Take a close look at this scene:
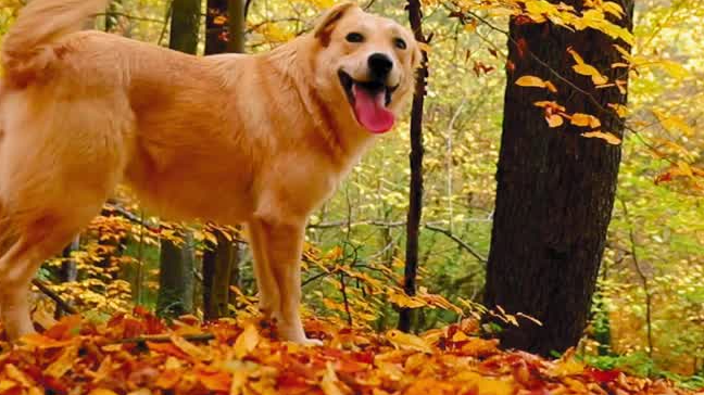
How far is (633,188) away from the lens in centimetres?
1424

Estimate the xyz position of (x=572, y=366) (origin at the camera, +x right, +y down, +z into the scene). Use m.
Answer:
(1.05, 0.81, 4.37)

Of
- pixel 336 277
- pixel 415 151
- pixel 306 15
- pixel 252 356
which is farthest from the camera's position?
pixel 306 15

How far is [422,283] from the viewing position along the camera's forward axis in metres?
14.4

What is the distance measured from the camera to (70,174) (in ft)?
12.8

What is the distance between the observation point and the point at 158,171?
4.28 metres

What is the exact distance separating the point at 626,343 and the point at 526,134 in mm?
11347

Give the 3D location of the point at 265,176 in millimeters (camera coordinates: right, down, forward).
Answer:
(-428, -106, 4321)

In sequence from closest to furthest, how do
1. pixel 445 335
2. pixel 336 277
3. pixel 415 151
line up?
1. pixel 445 335
2. pixel 415 151
3. pixel 336 277

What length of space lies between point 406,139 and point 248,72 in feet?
32.6

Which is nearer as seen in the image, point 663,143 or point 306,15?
point 663,143

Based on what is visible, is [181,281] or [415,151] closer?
[415,151]

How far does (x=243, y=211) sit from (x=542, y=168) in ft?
8.89

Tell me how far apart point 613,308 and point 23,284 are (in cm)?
1319

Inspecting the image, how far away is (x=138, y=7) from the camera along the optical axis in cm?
1478

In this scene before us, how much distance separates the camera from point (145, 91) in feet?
13.6

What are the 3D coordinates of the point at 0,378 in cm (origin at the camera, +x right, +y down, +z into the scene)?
(-129, 66, 318)

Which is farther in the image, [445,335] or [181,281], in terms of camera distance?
[181,281]

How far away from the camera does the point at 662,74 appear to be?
751 inches

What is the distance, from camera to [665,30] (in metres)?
14.7

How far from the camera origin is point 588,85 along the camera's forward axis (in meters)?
6.28

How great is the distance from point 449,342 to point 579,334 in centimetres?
198

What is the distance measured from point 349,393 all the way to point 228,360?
48cm
